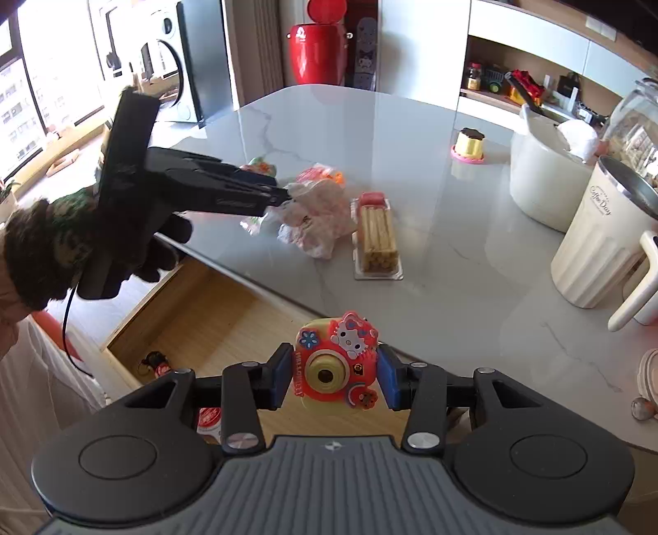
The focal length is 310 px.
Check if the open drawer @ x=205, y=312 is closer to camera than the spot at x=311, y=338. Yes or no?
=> No
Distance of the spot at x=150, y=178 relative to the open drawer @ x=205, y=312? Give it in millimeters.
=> 305mm
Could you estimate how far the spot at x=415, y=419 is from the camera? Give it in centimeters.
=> 6.4cm
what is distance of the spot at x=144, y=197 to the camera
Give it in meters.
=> 0.179m
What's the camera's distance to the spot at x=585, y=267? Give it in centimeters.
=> 21.0cm
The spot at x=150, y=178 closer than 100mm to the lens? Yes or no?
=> No
